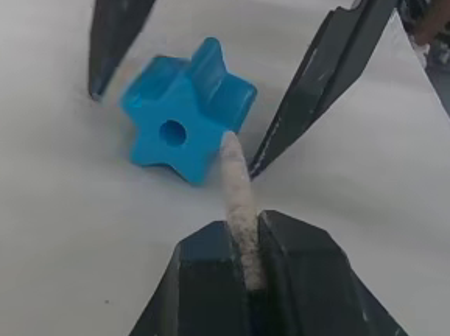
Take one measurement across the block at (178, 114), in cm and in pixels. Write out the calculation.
Physical size ≈ 3.8 cm
Edge pixels: (143, 165), (222, 53)
Size in the image = √((222 − 143)² + (165 − 53)²) = 137 px
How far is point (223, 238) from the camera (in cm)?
8.4
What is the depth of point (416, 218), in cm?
17.5
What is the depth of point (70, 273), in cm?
13.2
